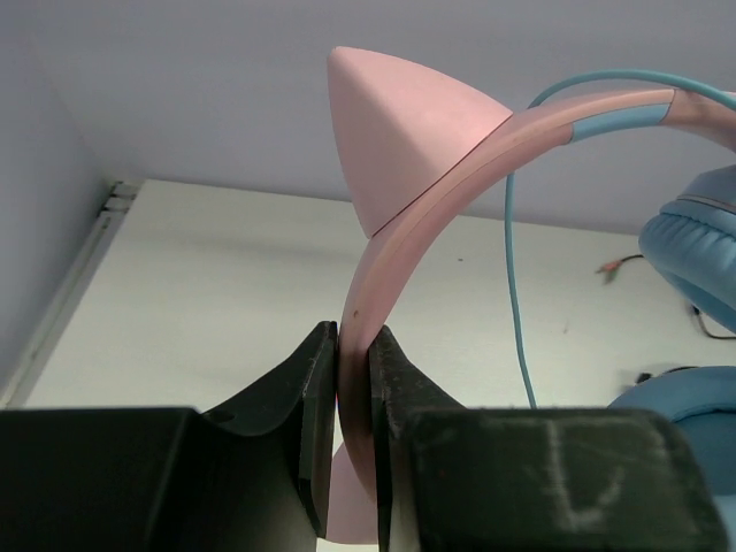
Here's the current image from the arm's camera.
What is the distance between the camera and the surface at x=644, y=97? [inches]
4.5 in
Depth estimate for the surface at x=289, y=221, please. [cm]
68.3 cm
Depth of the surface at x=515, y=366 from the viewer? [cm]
57.3 cm
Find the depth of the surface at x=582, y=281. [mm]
658 mm
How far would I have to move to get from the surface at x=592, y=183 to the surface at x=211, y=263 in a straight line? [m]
0.560 m
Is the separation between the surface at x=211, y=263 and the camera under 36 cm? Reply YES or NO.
NO
